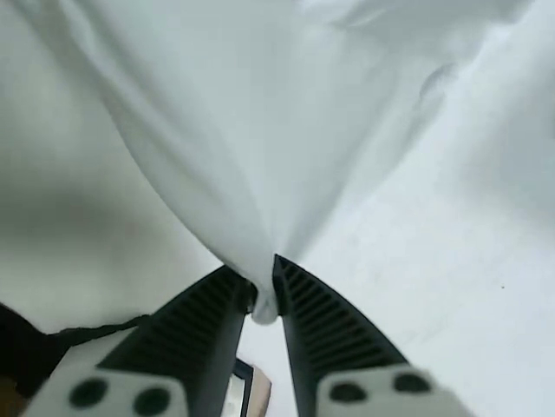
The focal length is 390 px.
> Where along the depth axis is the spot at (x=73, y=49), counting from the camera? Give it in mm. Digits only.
149
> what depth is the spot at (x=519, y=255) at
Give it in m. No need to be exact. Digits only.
0.18
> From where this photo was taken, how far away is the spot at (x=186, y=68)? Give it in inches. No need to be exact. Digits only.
6
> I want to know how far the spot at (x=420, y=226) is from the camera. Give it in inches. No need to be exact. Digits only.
7
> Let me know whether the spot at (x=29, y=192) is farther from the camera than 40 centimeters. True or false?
false
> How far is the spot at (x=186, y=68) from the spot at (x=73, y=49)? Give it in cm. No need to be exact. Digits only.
4
